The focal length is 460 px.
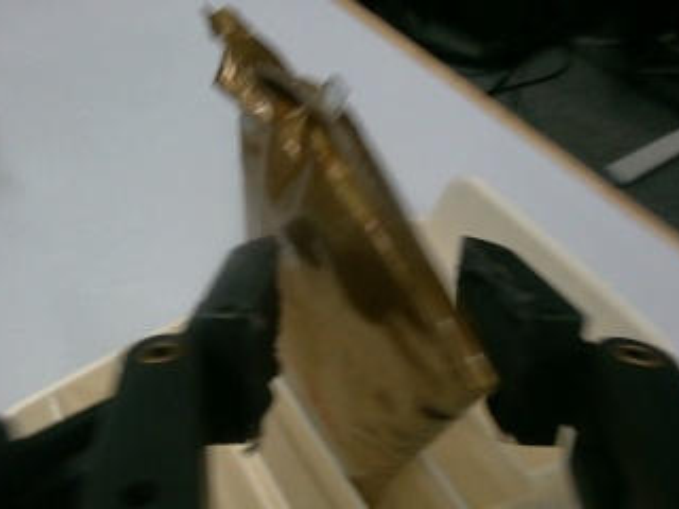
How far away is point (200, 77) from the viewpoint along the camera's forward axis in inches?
15.66

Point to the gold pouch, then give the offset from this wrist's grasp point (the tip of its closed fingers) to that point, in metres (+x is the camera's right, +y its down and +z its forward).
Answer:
[351, 278], offset (-0.002, -0.002, -0.022)

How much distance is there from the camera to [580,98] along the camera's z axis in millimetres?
1534

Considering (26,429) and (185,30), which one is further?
(185,30)

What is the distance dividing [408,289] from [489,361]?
0.020 meters

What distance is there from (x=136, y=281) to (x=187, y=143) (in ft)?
0.412

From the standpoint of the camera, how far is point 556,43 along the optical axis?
1703 millimetres

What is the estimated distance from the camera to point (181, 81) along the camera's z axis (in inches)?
15.47

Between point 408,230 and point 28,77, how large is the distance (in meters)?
0.433

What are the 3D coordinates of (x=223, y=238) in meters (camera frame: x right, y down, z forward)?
(-0.075, -0.010, 0.297)

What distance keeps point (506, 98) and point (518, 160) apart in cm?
128.0

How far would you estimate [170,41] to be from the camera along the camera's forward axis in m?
0.428

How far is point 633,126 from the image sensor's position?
1.468m

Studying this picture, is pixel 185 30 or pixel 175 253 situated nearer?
pixel 175 253

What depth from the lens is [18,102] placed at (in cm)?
36.1

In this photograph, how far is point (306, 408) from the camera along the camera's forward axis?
169 mm

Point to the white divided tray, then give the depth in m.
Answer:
[497,223], 0.210 m

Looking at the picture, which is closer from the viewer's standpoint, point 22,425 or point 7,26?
point 22,425

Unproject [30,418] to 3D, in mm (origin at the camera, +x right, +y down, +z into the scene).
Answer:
(-122, 65, 176)
